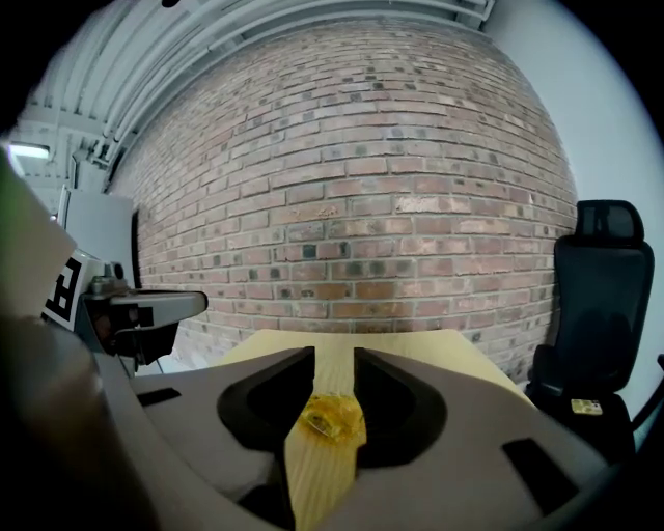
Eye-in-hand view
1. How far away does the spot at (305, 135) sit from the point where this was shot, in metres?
roughly 0.404 metres
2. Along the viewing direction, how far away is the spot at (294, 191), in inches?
roughly 17.0 inches
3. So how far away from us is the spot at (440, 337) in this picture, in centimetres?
roughly 34.2 centimetres
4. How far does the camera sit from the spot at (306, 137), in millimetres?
roughly 404 millimetres
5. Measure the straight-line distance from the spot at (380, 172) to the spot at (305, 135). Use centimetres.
roughly 27.3 centimetres
